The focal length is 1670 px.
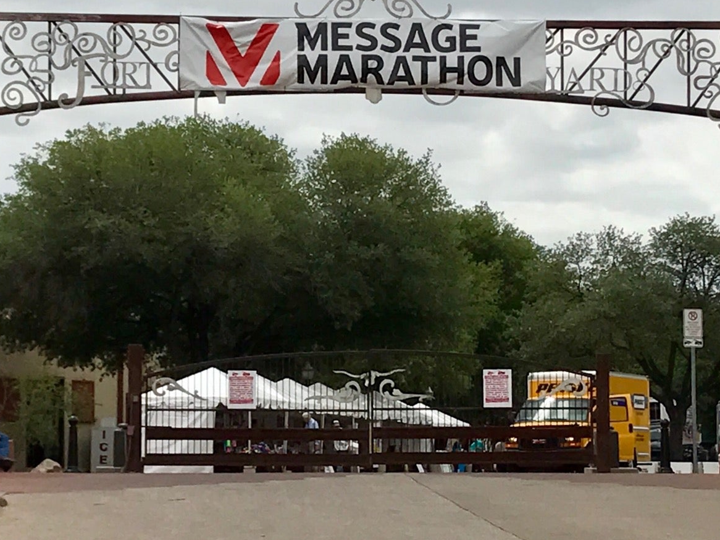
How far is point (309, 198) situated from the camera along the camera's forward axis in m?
46.2

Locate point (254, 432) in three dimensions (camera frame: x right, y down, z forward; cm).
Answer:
(-146, 225, 2316)

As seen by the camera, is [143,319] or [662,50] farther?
[143,319]

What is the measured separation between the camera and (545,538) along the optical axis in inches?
523

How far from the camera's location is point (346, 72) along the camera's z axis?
76.5 ft

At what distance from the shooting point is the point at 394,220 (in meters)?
44.4

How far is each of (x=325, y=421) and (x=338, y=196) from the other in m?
16.9

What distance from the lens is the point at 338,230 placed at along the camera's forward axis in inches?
1726

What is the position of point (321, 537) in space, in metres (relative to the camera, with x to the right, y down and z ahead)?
(-0.31, 2.12, 13.29)

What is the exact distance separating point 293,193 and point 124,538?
33.5 meters

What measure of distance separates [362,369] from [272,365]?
9.04ft

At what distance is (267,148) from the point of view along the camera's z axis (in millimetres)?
58089

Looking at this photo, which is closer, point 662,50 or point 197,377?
point 662,50

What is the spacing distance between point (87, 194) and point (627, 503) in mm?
27879

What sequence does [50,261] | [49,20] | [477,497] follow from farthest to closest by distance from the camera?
[50,261] > [49,20] > [477,497]

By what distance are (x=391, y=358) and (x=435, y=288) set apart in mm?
2495

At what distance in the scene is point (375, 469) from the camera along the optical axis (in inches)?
975

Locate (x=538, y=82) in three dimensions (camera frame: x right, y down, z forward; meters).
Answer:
(2.50, -2.63, 23.40)

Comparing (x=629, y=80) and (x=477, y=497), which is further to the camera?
(x=629, y=80)

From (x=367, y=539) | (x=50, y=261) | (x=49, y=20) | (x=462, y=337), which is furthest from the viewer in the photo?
(x=462, y=337)

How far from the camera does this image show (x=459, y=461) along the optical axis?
23883 millimetres

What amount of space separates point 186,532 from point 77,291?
2868cm

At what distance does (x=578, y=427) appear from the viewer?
81.1 feet
